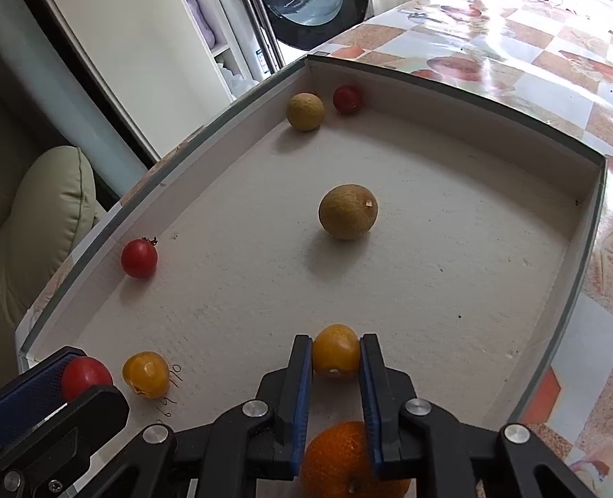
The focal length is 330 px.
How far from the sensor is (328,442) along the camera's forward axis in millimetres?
89

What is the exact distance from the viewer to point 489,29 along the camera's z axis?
253mm

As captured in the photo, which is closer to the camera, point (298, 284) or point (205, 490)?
point (205, 490)

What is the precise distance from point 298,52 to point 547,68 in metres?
1.19

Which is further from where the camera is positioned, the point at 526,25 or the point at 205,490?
the point at 526,25

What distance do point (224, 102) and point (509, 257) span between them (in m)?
0.85

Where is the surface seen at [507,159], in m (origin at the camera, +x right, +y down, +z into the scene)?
(0.111, -0.052, 0.154)

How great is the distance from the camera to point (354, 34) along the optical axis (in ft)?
0.96

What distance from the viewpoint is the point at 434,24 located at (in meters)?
0.28

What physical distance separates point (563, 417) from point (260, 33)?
780 millimetres

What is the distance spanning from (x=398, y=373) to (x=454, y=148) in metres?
0.14

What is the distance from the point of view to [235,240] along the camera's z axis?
0.583 feet

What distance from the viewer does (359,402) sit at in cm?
11.8

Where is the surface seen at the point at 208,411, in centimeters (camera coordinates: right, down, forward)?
(-4.5, 7.2, 13.1)

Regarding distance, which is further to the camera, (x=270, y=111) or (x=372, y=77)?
(x=270, y=111)

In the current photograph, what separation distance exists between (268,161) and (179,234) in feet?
0.24

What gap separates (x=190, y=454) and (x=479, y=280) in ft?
0.42

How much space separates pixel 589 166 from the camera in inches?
4.51

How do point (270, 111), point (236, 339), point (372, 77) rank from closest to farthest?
point (236, 339) → point (372, 77) → point (270, 111)

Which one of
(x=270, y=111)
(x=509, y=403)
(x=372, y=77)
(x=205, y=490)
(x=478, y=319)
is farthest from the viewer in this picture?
(x=270, y=111)

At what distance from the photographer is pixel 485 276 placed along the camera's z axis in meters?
0.13

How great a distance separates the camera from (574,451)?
0.08m

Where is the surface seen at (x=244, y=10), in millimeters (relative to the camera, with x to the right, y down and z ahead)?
(-237, -846, 925)
